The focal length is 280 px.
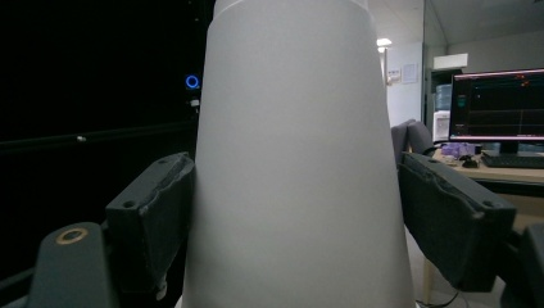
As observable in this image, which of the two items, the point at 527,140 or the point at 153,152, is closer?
the point at 153,152

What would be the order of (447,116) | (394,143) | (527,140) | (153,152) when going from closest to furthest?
(153,152)
(527,140)
(394,143)
(447,116)

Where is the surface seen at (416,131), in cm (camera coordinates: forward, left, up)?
(319.9, -167.5, 25.8)

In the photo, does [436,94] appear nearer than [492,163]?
No

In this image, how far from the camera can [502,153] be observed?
1.49 meters

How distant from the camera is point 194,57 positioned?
135.9 cm

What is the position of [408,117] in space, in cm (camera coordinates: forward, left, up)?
(428.2, -212.3, 56.3)

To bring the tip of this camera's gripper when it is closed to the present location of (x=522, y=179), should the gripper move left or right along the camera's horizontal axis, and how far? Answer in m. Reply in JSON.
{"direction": "right", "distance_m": 0.992}

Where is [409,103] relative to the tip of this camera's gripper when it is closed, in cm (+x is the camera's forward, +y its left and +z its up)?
(413.4, -211.7, 78.1)

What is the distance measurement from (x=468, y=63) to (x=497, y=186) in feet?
14.74

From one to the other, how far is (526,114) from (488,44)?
382.9cm

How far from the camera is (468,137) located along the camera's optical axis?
58.45 inches

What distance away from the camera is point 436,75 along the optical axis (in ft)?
13.61

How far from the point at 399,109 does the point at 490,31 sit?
1.79 meters

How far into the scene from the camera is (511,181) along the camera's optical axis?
2.975ft

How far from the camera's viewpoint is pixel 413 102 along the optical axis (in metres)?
4.22

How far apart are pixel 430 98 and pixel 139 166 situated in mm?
4277

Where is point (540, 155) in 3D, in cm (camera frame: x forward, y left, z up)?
(136.9, -133.3, -1.0)

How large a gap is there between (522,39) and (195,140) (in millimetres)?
5124

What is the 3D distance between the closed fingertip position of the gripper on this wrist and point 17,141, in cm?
103.6

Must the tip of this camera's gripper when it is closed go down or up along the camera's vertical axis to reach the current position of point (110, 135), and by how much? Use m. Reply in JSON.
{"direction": "up", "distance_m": 0.076}

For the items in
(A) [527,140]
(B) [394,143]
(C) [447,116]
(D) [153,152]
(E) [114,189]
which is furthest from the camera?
(C) [447,116]

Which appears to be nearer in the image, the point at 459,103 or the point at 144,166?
the point at 144,166

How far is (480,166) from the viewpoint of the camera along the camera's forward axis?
1.30 m

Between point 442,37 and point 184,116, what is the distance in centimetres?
474.5

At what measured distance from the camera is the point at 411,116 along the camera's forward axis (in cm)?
426.2

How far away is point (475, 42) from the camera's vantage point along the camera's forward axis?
14.185 ft
